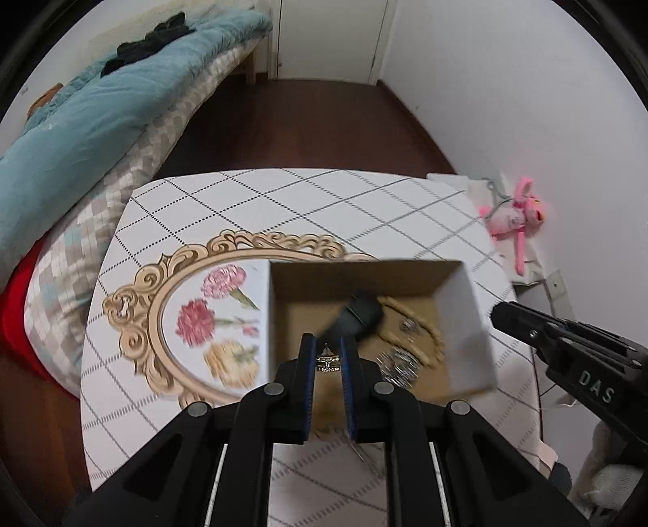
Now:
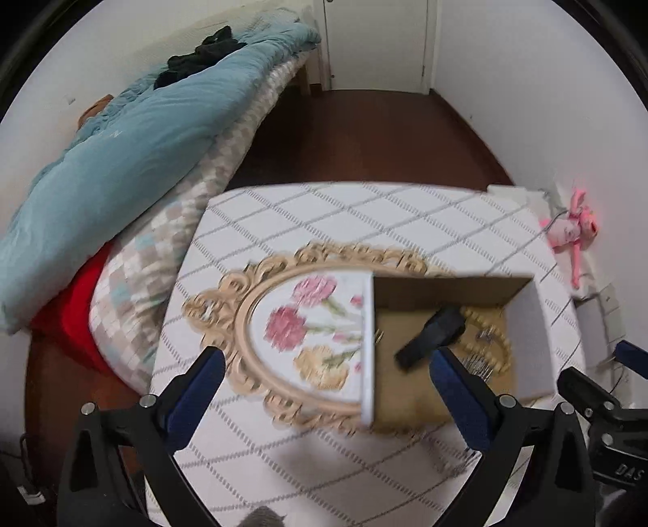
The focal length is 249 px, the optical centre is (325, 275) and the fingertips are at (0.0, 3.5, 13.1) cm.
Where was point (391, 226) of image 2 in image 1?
[311, 211]
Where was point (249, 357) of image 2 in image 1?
[161, 354]
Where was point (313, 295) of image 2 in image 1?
[223, 286]
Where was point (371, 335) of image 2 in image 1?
[266, 325]
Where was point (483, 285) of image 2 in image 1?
[403, 268]
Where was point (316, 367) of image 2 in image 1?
[226, 362]
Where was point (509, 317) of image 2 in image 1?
[439, 304]
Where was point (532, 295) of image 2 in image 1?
[462, 280]
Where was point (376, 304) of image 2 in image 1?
[277, 292]
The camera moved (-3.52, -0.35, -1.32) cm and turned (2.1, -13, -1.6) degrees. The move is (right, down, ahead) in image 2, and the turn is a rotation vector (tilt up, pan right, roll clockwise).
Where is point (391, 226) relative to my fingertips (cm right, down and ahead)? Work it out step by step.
In image 1: (311, 211)
Lens distortion: too large to triangulate
Estimated depth ≈ 30.8 cm
Right of the camera ≈ 8.5 cm
Down from the camera ≈ -6.2 cm
From the fingertips = (right, down, depth) − fingertips = (8.5, -6.2, 30.8) − (0.0, 3.5, 13.1) = (8.5, -9.7, 17.7) cm
If I closed now, would that point be between the fingertips? no
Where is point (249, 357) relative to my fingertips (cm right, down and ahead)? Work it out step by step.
In image 1: (161, 354)
Lens distortion: too large to triangulate
Estimated depth ≈ 23.6 cm
Right of the camera ≈ -7.8 cm
Down from the camera ≈ 8.4 cm
From the fingertips = (right, down, depth) − fingertips = (-7.8, 8.4, 23.6) − (0.0, 3.5, 13.1) = (-7.8, 4.9, 10.5) cm
If I closed now, would that point be between the fingertips? no
